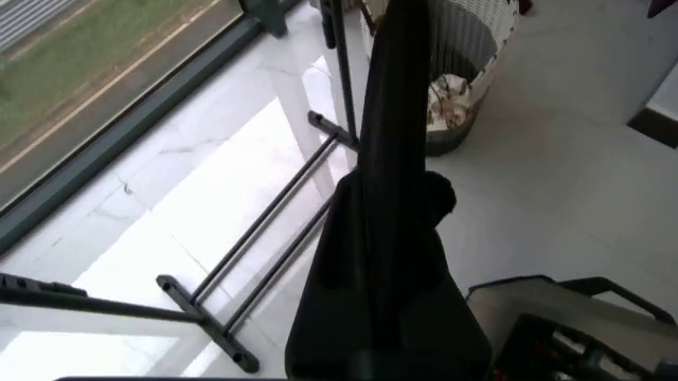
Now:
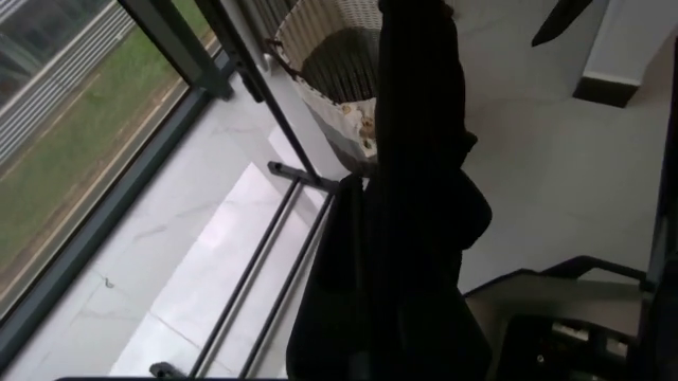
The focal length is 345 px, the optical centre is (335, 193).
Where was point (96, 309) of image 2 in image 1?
[112, 211]
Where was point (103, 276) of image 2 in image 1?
[123, 181]
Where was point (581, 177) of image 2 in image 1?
[611, 204]
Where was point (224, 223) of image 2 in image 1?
[252, 160]
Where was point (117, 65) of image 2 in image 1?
out of view
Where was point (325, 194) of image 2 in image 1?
[357, 158]
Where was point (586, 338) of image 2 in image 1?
[582, 351]
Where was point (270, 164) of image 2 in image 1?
[311, 114]
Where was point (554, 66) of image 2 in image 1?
[617, 89]
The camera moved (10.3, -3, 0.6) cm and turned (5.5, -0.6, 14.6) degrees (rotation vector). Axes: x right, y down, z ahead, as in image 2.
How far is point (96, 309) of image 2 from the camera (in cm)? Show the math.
Same point in image 1: (112, 211)
Lens distortion: small
Without the rotation = (112, 211) rotated by (-5.5, 0.6, -14.6) degrees = (129, 300)
Parallax in x = 129 - 96 = 33 px
Pixels from centre = 129 - 335 = -206 px
Depth = (focal length · move right - pixels from centre · move ahead) / parallax = (345 · 10.3 - (-206) · 0.6) / 33 = (3553.5 - (-123.6)) / 33 = 3677.1 / 33 = 111.4 cm
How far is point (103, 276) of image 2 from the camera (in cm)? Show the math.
Same point in image 1: (123, 181)
Lens distortion: small
Without the rotation = (123, 181) rotated by (-5.5, 0.6, -14.6) degrees = (134, 267)
Parallax in x = 134 - 103 = 31 px
Pixels from centre = 134 - 335 = -201 px
Depth = (focal length · move right - pixels from centre · move ahead) / parallax = (345 · 10.3 - (-201) · 0.6) / 31 = (3553.5 - (-120.6)) / 31 = 3674.1 / 31 = 118.5 cm
